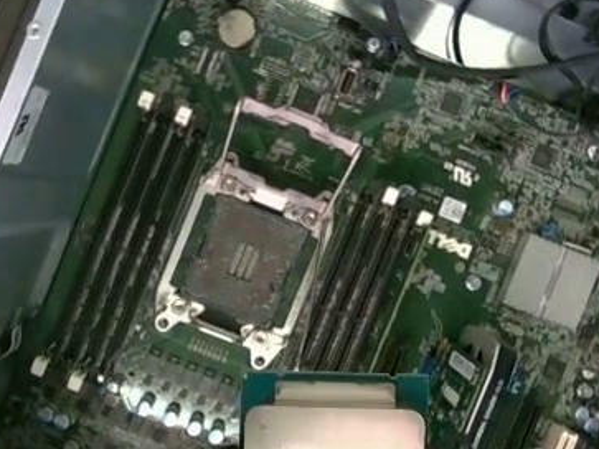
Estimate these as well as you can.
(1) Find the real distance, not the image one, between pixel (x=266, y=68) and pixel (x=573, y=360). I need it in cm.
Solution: approx 23.4 cm
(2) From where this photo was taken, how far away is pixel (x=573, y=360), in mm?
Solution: It's 366 mm away.
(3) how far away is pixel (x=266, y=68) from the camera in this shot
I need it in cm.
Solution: The depth is 35.1 cm.
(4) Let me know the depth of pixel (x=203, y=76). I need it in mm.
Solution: 349 mm.
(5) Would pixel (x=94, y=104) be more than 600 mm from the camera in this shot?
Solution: no
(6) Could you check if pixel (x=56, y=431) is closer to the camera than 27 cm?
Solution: no
